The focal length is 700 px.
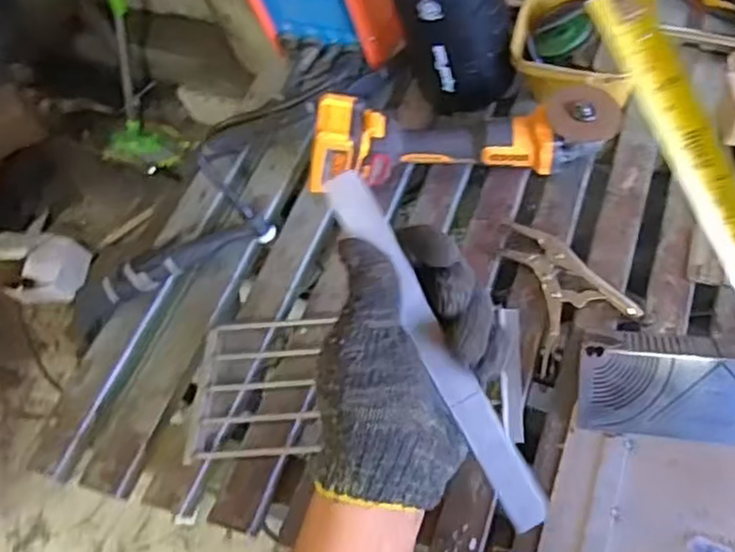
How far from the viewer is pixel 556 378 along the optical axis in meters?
0.738

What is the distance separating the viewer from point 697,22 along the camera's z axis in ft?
2.902

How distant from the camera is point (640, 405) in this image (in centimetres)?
66.9

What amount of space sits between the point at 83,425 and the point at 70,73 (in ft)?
5.346

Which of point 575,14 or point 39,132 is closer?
point 575,14

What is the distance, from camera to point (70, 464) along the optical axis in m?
0.864

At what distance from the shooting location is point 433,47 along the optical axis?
0.825m

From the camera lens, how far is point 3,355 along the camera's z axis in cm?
196.1

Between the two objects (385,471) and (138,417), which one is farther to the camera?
(138,417)

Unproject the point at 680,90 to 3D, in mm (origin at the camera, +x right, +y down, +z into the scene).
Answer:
(138, -82, 280)

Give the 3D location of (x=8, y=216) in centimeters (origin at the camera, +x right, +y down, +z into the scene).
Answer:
(-95.7, -17.8, 224.4)

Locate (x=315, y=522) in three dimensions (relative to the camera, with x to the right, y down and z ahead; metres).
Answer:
(-0.022, 0.130, 0.397)

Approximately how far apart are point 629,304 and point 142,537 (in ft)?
4.364

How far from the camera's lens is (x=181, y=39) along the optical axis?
216.5 centimetres

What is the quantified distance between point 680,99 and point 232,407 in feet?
2.106

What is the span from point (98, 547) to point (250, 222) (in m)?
1.133

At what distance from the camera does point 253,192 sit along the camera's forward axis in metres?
0.962

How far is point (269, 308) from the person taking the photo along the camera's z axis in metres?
0.878

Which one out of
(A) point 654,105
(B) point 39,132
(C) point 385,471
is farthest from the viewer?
(B) point 39,132

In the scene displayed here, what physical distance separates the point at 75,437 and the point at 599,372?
22.54 inches

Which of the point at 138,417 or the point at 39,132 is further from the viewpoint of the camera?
the point at 39,132

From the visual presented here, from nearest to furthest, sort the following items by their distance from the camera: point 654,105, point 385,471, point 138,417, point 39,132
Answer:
point 654,105, point 385,471, point 138,417, point 39,132

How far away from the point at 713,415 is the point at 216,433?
0.516 m
